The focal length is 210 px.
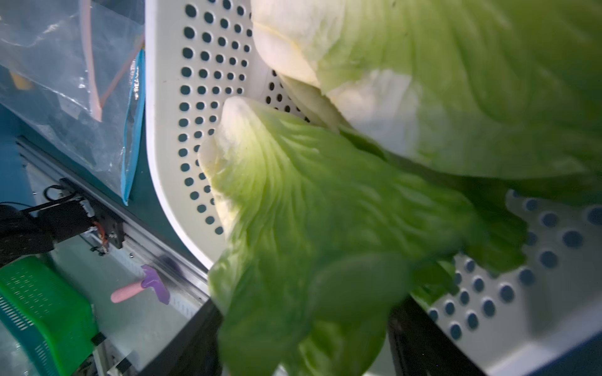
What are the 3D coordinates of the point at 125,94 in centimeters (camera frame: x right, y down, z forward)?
(-23.3, -10.2, 27.9)

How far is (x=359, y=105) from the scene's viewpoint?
0.078 m

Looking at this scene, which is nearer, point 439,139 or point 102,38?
point 439,139

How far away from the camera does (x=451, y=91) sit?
0.065 meters

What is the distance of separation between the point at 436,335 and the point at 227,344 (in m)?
0.064

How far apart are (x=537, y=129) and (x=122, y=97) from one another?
1.277 feet

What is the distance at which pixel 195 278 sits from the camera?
13.61 inches

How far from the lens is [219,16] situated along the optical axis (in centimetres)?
13.9

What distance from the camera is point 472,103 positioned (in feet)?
0.209

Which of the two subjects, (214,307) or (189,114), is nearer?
(214,307)

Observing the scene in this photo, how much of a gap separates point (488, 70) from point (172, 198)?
0.184 metres

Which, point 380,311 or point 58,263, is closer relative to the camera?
point 380,311

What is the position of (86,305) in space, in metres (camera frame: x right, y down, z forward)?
(-0.618, 0.345, 0.607)

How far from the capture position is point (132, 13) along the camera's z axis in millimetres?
238

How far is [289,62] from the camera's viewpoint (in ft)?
0.347

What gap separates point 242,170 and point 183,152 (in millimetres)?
89

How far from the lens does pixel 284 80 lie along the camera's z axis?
12.1 centimetres

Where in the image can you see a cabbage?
(309, 227)

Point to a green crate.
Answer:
(42, 308)
